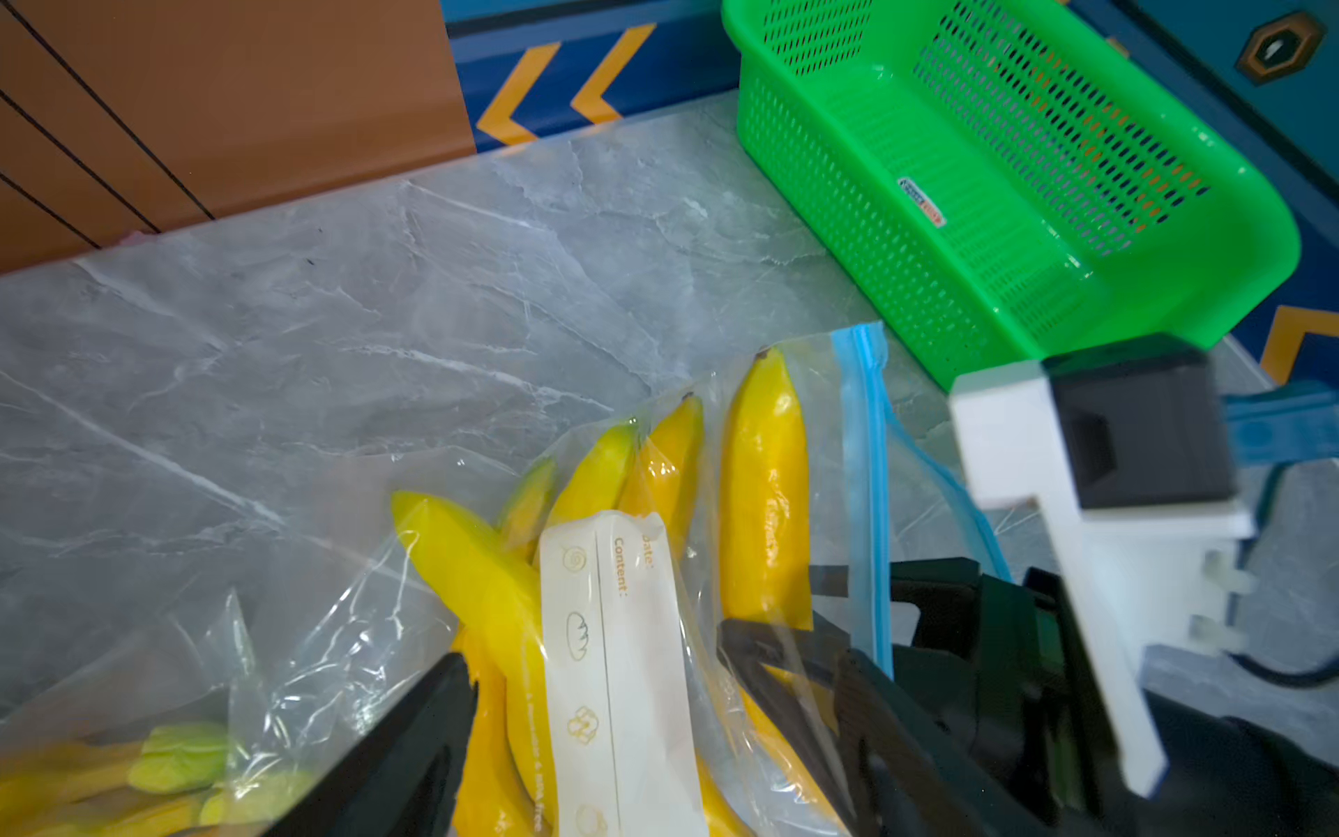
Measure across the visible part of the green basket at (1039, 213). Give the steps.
True span ≈ 26.2 cm
Opposite edges: (850, 273), (1112, 48)
Span in the image = sqrt((1112 - 850)^2 + (273 - 48)^2) = 345 px
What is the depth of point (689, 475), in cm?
20.3
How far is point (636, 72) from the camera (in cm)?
40.6
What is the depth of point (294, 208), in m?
0.339
